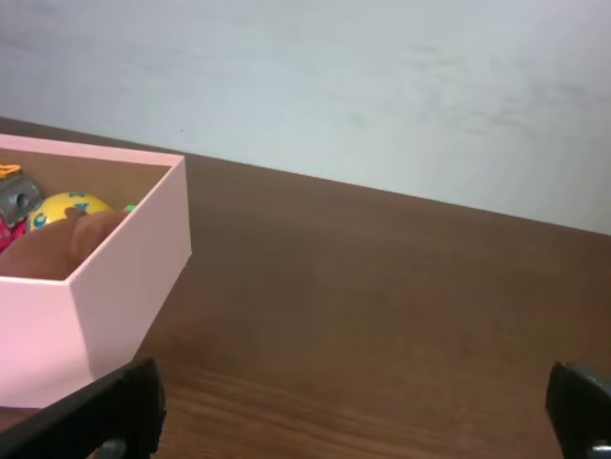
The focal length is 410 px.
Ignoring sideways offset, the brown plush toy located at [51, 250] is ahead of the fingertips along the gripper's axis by 17.0 cm.
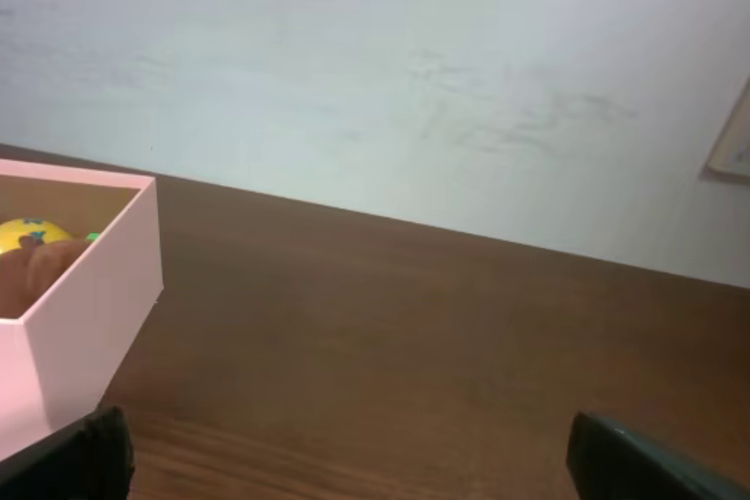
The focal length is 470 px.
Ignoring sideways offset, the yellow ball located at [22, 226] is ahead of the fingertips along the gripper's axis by 24.8 cm.
